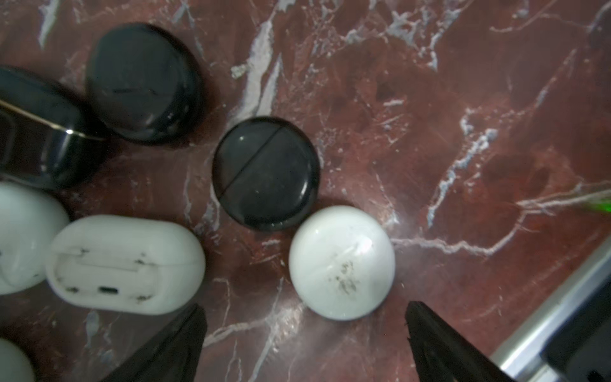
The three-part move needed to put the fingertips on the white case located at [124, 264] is 78 millimeters left, 19 millimeters up and 7 millimeters forward.
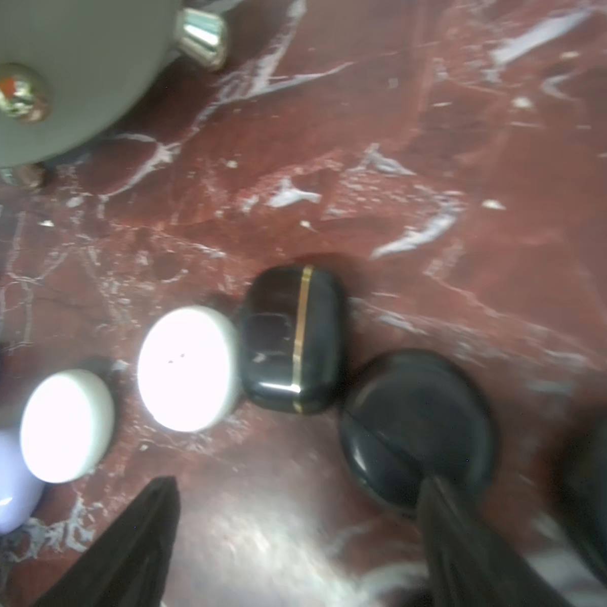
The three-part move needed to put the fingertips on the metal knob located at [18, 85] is 126 millimeters left, 100 millimeters up and 114 millimeters forward.
